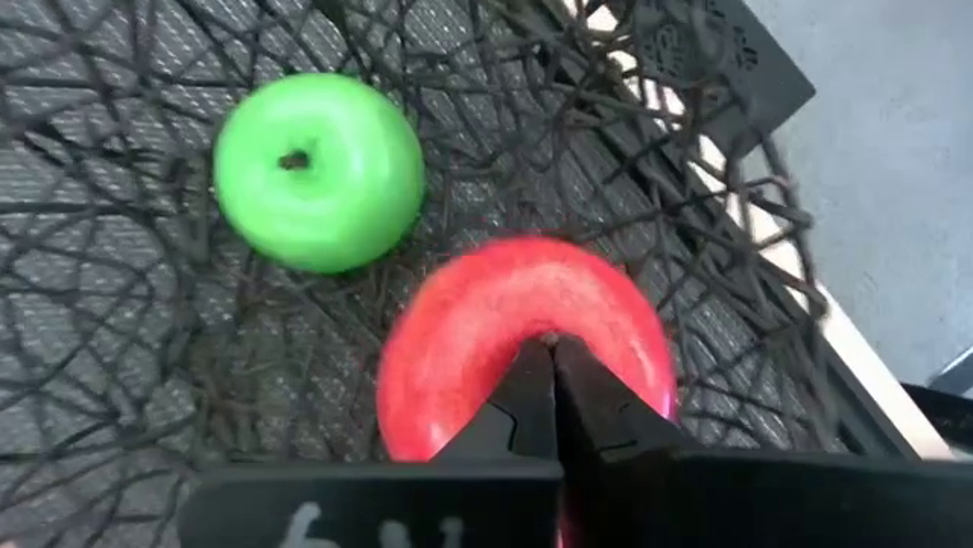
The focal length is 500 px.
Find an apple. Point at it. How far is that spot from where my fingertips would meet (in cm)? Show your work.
Where the fingertips would meet: pixel (541, 361), depth ≈ 10.9 cm
Apple: pixel (320, 174), depth ≈ 17.8 cm
Ahead = object depth - fingertip depth = 17.8 - 10.9 = 6.9 cm
Right of the fingertips ≈ -7.3 cm
Down from the fingertips ≈ -5.5 cm
Straight-line distance = √(ahead² + right² + down²) = √(6.9² + (-7.3)² + (-5.5)²) = 11.5 cm
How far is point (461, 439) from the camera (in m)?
0.064
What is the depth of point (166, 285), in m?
0.247
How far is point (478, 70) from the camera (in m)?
0.255
